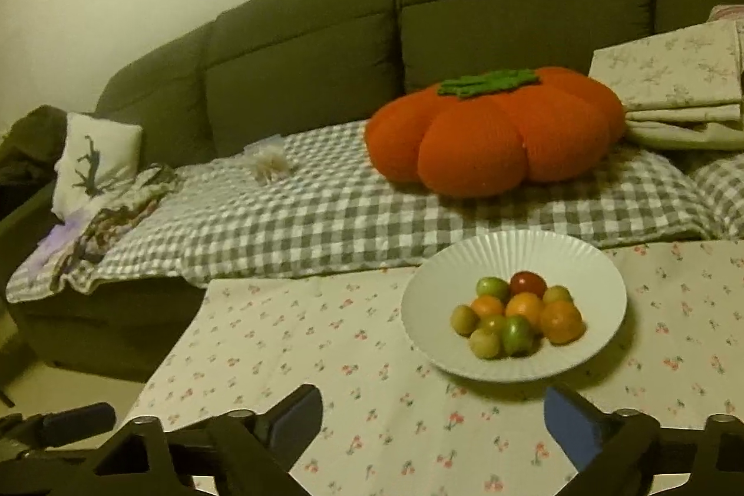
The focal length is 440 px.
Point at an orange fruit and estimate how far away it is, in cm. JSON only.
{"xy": [562, 323], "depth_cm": 35.6}
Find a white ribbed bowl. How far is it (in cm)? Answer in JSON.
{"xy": [445, 280], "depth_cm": 46.1}
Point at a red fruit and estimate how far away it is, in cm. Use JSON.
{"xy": [523, 280], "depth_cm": 42.3}
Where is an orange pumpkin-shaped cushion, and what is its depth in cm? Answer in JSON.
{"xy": [484, 134], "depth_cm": 48.1}
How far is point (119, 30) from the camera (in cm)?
110.1
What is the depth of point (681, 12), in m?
0.727
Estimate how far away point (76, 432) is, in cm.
17.5
